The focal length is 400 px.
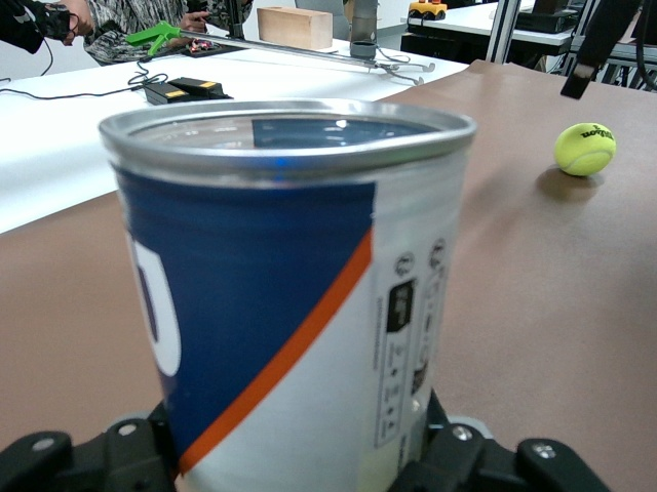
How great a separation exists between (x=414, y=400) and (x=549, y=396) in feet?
0.723

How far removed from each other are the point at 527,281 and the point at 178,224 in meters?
0.355

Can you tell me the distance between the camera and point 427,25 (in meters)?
1.753

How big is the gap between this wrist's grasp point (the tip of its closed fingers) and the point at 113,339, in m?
0.203

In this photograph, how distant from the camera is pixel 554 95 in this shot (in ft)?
2.733

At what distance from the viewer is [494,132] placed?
0.656m

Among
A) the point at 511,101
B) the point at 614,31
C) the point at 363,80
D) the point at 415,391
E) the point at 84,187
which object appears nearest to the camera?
the point at 415,391

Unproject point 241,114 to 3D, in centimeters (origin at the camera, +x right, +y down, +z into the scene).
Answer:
(-2.9, -4.3, 12.6)

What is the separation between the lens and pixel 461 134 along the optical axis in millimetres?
77

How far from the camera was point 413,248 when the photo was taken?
0.256 feet

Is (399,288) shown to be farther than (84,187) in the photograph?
No

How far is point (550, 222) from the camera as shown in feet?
1.442

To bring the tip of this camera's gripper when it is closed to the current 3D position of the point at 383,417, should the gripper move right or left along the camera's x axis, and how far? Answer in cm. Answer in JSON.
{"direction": "right", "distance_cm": 2.2}

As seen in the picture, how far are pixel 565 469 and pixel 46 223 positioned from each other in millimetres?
489

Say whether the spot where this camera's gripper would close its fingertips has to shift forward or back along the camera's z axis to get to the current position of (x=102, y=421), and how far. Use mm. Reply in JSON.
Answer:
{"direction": "forward", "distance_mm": 81}

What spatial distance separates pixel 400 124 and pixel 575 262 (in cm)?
34.9

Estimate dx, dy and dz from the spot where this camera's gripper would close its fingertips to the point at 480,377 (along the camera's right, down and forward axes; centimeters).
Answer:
(11.5, 2.7, 11.3)

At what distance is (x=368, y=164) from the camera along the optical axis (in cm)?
6.6

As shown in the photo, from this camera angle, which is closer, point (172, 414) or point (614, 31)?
point (172, 414)

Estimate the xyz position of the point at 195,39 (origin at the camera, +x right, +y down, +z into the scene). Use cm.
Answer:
(-39.5, -61.3, 114.6)

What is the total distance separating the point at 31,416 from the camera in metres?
0.247

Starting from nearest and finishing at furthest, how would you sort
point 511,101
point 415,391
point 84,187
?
point 415,391, point 84,187, point 511,101

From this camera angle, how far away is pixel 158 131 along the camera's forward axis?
102 millimetres

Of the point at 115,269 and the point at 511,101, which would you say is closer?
the point at 115,269

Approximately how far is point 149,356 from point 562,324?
31.9 centimetres

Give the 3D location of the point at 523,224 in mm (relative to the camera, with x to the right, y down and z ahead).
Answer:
(210, -28, 435)
